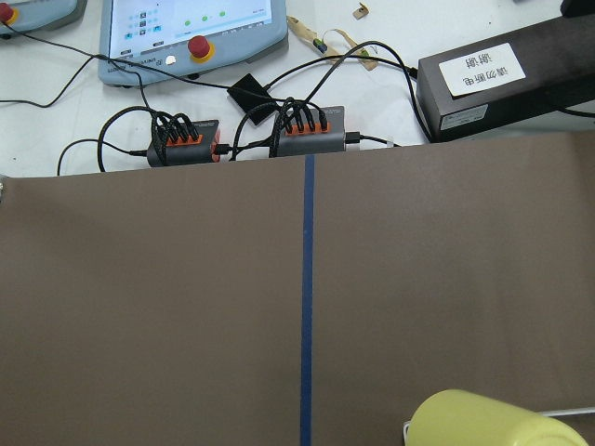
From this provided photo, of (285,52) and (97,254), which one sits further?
(285,52)

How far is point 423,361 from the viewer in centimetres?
36.6

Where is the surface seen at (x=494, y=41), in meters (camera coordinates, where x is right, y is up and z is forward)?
(0.221, 0.204, 0.485)

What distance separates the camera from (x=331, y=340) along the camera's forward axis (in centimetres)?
38.7

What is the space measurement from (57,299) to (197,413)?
20.1 cm

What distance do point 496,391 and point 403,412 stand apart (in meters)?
0.077

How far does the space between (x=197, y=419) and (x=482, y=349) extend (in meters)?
0.258

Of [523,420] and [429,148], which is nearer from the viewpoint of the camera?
[523,420]

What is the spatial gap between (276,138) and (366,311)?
22.4 centimetres

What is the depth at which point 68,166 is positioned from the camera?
2.108 ft

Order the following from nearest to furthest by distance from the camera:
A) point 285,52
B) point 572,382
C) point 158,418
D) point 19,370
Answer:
point 572,382
point 158,418
point 19,370
point 285,52

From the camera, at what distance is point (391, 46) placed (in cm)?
59.0

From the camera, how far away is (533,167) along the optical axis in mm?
397

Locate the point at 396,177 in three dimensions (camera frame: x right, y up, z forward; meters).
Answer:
(0.096, 0.044, 0.422)

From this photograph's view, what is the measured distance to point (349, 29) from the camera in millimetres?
614

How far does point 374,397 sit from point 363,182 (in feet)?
0.650

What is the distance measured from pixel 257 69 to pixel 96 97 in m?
0.265

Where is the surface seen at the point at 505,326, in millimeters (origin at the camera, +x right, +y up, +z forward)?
(174, -88, 361)

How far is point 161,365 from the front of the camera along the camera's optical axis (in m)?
0.413

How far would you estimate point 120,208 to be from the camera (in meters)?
0.478

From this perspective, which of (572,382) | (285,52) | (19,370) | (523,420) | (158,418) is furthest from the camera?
(285,52)

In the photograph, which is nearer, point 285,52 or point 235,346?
point 235,346

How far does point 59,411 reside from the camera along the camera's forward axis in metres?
0.421
